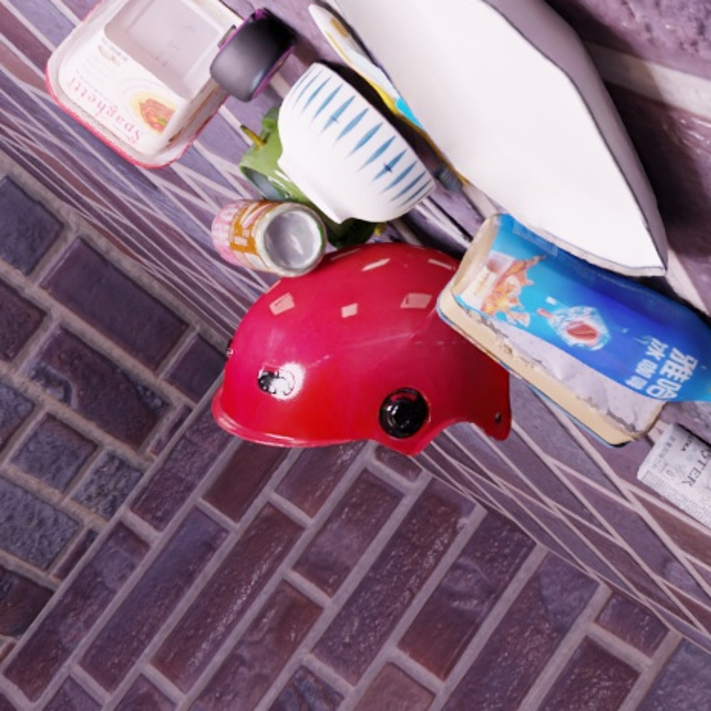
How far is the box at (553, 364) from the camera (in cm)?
95.4
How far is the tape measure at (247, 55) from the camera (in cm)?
92.2
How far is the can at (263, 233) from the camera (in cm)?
112.9
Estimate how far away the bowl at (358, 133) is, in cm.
93.9
